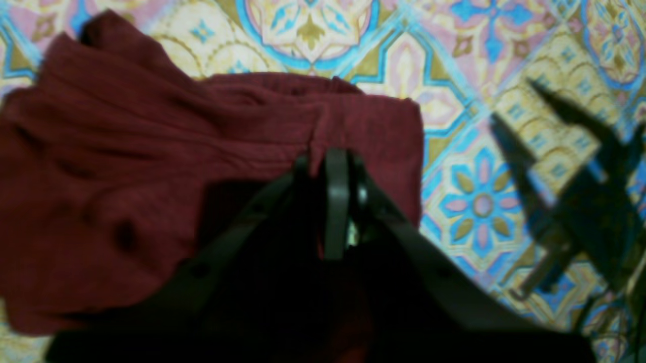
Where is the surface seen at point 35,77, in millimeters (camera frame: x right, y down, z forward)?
(-154, -56, 141)

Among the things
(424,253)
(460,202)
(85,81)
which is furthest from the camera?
(460,202)

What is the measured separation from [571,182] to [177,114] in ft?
0.912

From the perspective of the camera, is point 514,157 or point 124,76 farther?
point 514,157

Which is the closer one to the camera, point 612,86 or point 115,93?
point 115,93

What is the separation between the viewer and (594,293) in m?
0.222

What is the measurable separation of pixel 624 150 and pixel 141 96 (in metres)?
0.344

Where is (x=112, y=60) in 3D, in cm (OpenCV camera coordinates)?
(-10.0, -5.8, 12.6)

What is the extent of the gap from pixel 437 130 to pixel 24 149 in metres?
0.226

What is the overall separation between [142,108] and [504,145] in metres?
0.229

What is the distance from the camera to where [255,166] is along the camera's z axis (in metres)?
0.149

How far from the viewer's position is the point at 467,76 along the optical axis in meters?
0.188

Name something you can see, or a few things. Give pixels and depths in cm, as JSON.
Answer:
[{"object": "t-shirt", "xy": [151, 151], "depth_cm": 13.8}]

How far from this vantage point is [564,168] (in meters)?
0.210

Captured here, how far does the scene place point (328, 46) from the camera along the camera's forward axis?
0.551 feet

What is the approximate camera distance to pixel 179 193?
0.141 meters

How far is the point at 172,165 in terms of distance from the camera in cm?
14.2

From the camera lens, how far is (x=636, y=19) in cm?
21.3
